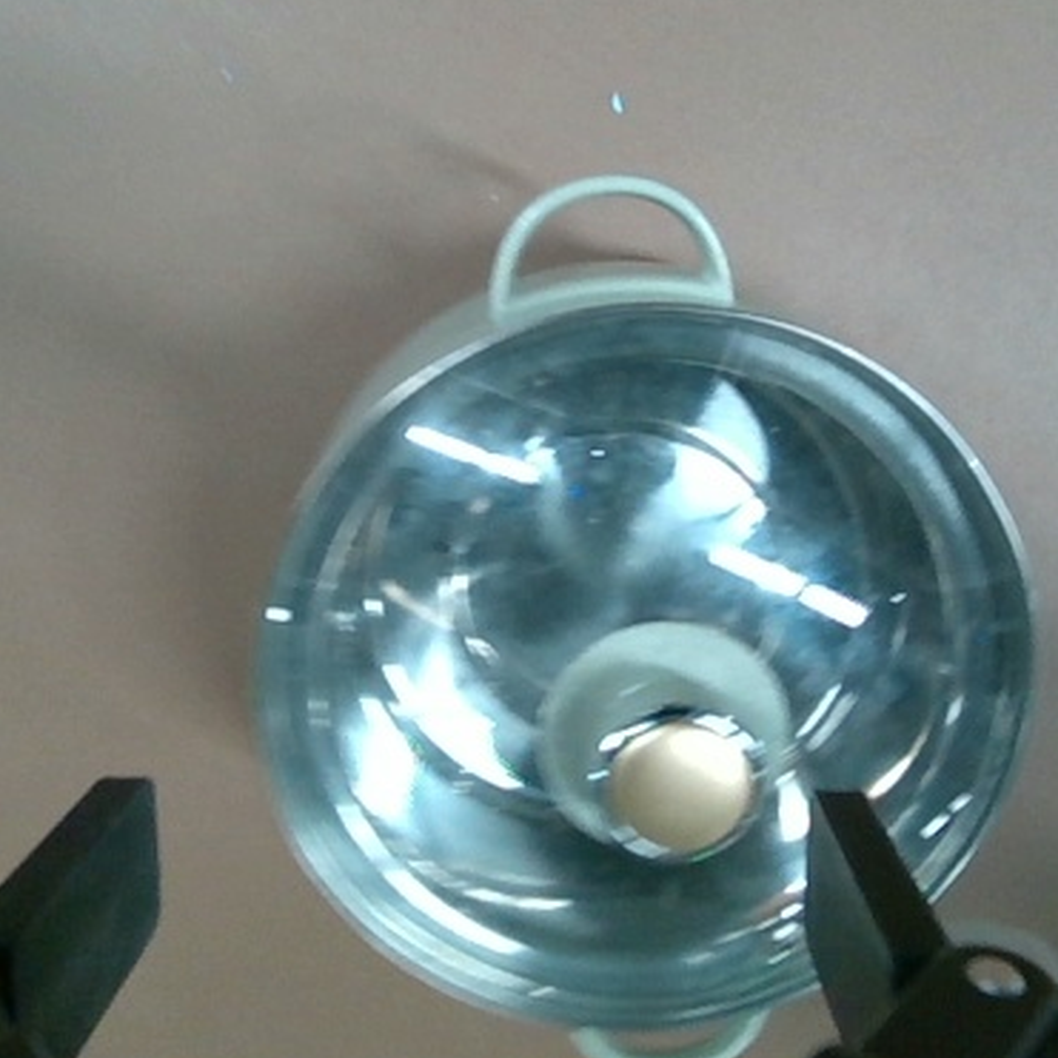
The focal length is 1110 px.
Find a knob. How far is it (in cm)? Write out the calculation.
Position in the image: (685, 782)
Edges: (616, 753), (743, 817)
Size in pixels = √((743 - 616)² + (817 - 753)²) = 142 px
True size ≈ 3.7 cm
Depth = focal length · true size / size in pixels = 1110 · 3.7 / 142 = 28.9 cm
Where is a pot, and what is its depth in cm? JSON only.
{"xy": [486, 591], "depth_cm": 43.3}
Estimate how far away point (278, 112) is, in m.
0.429
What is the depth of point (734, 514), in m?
0.436
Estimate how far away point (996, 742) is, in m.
0.353
